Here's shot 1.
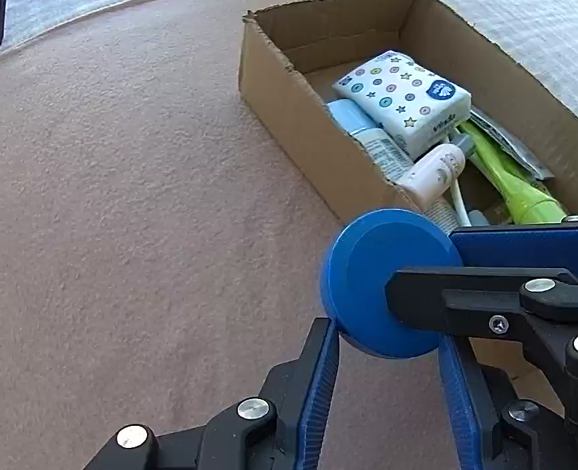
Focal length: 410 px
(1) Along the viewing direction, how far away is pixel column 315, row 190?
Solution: 24.9 centimetres
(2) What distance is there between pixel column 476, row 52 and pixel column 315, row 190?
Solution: 17.5 centimetres
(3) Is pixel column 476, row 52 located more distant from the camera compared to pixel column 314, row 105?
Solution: Yes
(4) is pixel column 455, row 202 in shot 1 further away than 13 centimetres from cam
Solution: Yes
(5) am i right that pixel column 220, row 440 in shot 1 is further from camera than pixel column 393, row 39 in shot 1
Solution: No
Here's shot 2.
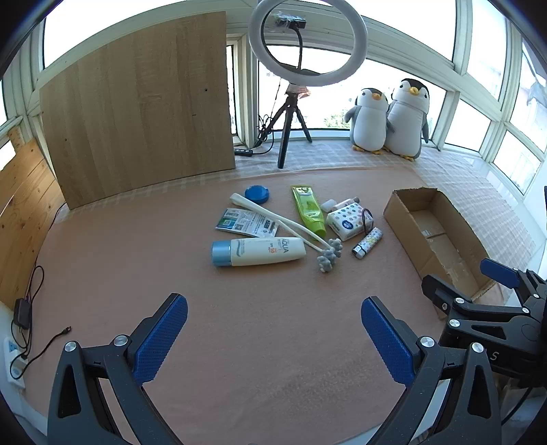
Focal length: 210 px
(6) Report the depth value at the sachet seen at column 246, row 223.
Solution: 37.3 centimetres
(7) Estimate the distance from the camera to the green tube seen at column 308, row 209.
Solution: 39.4 centimetres
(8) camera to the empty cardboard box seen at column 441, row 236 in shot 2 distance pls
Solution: 36.7 centimetres
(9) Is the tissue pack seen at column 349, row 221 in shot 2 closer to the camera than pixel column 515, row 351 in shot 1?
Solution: No
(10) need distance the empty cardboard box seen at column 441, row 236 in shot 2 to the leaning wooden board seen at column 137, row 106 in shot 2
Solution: 74.9 centimetres
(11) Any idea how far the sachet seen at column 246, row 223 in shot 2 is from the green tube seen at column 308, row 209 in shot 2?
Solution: 11.8 centimetres
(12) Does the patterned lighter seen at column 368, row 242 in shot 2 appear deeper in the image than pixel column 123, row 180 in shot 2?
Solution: No
